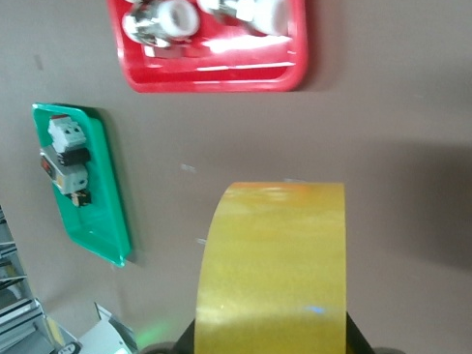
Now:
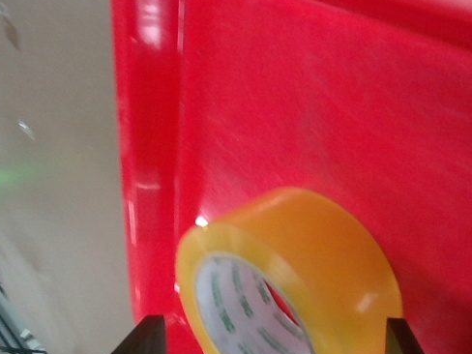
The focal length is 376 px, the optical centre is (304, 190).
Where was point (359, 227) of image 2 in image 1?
out of view
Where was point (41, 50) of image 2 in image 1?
[353, 209]
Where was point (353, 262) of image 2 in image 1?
out of view
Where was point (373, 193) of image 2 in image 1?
out of view
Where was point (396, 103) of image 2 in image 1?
out of view
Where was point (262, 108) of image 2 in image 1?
out of view
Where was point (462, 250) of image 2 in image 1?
out of view
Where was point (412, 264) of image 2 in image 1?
out of view
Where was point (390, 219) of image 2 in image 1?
out of view
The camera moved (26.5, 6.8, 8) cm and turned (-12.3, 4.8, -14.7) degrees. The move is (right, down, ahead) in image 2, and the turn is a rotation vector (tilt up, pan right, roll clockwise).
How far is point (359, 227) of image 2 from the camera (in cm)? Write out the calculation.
Same point in image 1: out of view, so can't triangulate
Depth by eye ≈ 17.4 cm
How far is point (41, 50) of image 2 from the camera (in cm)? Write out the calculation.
Same point in image 1: (353, 209)
Lens distortion: small
Corrected for the turn = (353, 209) rotated by (12.3, -4.8, 14.7) degrees = (326, 137)
Shift in x = 326 − 41 = 285 px
Pixels from centre = 326 − 304 = 22 px
Depth = (focal length × move right − pixels from centre × move ahead) / shift = (376 × 26.5 − 22 × 8) / 285 = (9964 − 176) / 285 = 9788 / 285 = 34.3 cm
